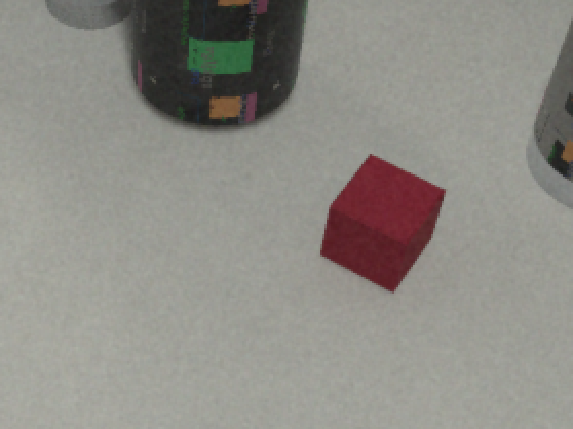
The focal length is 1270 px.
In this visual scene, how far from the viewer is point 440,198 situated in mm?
520

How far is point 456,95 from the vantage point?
604 millimetres

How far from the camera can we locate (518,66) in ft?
2.033

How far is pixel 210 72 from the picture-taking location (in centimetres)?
54.4
